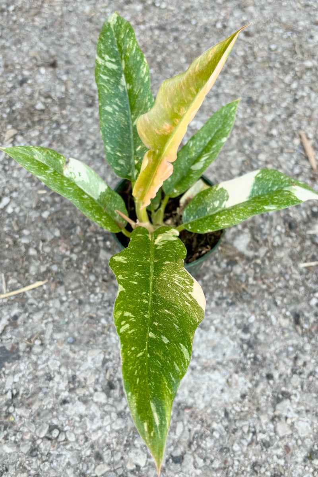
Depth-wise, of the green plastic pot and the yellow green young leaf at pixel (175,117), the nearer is the yellow green young leaf.
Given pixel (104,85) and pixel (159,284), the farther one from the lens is pixel (104,85).
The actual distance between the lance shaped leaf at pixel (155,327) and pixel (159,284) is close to 4 centimeters.
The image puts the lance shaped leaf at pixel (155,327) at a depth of 35 centimeters.
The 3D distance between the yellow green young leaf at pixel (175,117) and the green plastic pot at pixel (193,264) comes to 18 centimeters.
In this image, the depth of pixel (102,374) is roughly 54 centimeters.
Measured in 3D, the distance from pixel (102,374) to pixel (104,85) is 29 centimeters.
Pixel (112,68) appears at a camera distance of 44 centimeters.
